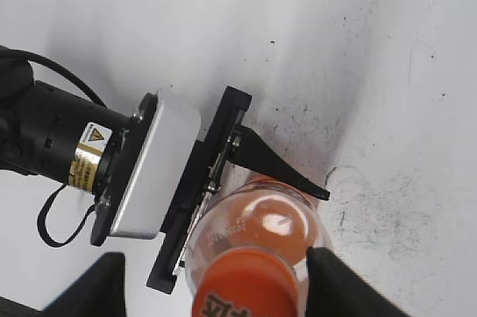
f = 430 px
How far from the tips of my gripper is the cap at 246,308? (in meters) 0.014 meters
